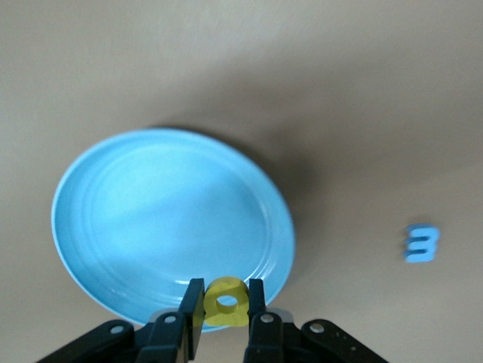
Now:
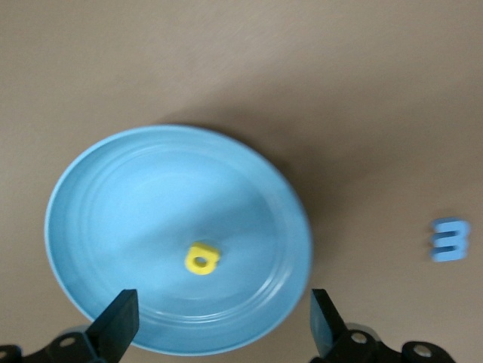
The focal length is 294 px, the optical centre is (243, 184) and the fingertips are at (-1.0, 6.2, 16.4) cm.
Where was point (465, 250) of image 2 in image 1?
[434, 253]
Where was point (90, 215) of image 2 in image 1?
[93, 206]
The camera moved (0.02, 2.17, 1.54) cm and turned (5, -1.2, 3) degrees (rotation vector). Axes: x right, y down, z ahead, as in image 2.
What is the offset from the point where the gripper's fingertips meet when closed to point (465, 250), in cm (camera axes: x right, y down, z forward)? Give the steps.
Same point in image 1: (434, 253)
Lens distortion: small
With the camera's turn undone = (434, 253) rotated by (-5, 1.2, -3) degrees = (452, 271)
Parallax in y = 271 - 250 = 21 px
Pixels from centre = 271 - 184 = 87 px
Depth = (focal length × move down - pixels from centre × move ahead) / parallax = (294 × 2.17 - 87 × 1.54) / 21 = (637.98 - 133.98) / 21 = 504 / 21 = 24.0 cm
Right of the camera ≈ 18.4 cm
Down from the camera ≈ 5.4 cm
From the fingertips = (right, down, depth) - fingertips = (18.4, 5.4, 24.0) - (-1.0, 6.2, 16.4) = (19.4, -0.8, 7.6) cm
Between the fingers? no
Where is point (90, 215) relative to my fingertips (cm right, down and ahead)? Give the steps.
Same point in image 1: (93, 206)
Lens distortion: small
With the camera's turn undone = (93, 206) rotated by (-5, 1.2, -3) degrees = (101, 239)
Parallax in y = 239 - 215 = 24 px
Pixels from centre = 239 - 184 = 55 px
Depth = (focal length × move down - pixels from centre × move ahead) / parallax = (294 × 2.17 - 55 × 1.54) / 24 = (637.98 - 84.7) / 24 = 553.28 / 24 = 23.1 cm
Right of the camera = (x - centre x) × depth / focal length = (90 - 243) × 23.1 / 294 = -12.0 cm
Down from the camera = (y - centre y) × depth / focal length = (215 - 184) × 23.1 / 294 = 2.4 cm
From the fingertips = (right, down, depth) - fingertips = (-12.0, 2.4, 23.1) - (-1.0, 6.2, 16.4) = (-11.0, -3.8, 6.7) cm
Between the fingers? no
